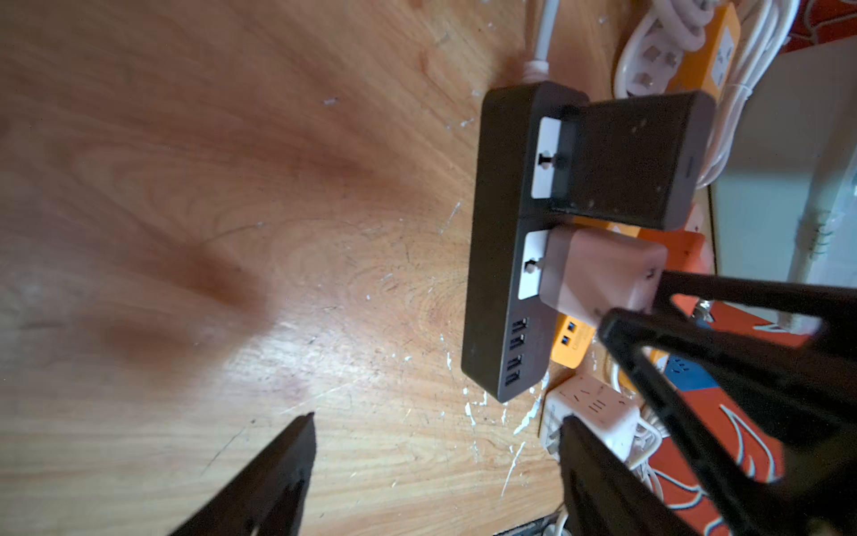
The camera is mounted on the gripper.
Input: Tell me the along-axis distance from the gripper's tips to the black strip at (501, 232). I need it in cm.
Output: 7.3 cm
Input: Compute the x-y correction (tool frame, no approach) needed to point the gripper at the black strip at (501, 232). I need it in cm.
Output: Right 3.3 cm and up 3.3 cm
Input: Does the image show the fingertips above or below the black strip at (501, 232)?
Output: Below
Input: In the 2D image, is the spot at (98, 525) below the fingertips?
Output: Yes
